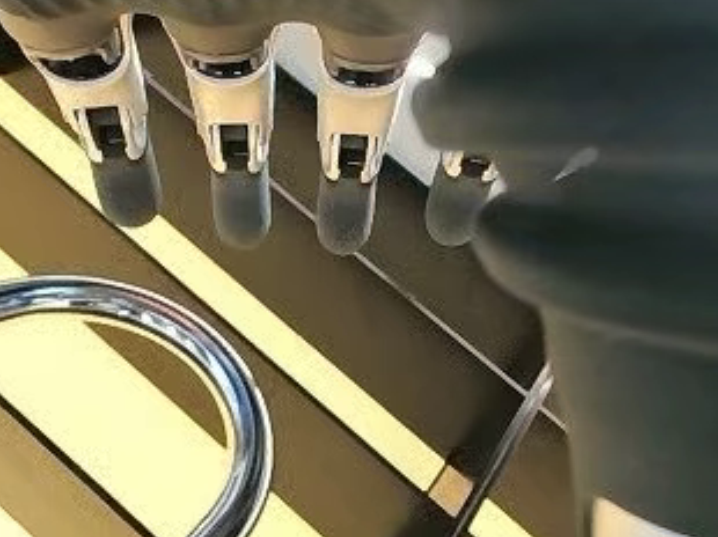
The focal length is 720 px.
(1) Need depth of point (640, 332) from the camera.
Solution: Around 2.7 in.
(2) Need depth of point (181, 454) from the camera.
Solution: Around 26.9 in.
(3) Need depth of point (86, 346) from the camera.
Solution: Around 27.9 in.
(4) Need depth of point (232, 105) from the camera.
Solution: Around 7.0 in.
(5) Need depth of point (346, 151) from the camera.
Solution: Around 7.5 in.
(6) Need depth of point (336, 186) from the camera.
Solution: Around 7.9 in.
